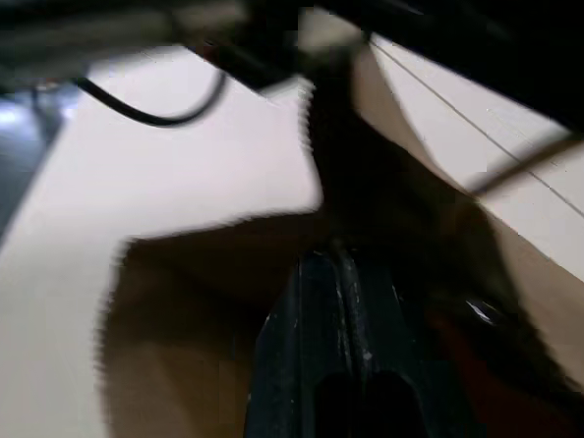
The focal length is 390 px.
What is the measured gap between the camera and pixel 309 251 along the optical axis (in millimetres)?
82

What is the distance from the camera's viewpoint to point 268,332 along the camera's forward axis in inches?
2.70

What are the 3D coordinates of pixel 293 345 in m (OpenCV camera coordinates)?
(0.000, 0.020, 0.062)

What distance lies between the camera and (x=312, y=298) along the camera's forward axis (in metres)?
0.07

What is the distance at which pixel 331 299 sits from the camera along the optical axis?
0.07 meters

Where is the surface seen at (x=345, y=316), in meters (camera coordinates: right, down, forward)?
(0.009, 0.017, 0.067)

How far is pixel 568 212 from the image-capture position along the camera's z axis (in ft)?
0.85

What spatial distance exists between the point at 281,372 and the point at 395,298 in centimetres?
2.4

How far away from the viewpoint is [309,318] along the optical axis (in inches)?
2.58

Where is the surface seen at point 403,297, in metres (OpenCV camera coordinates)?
(0.020, 0.014, 0.069)

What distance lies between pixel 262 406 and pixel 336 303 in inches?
0.83

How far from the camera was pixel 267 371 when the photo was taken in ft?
0.20

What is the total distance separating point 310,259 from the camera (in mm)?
80

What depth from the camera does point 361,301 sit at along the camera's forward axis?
0.07m
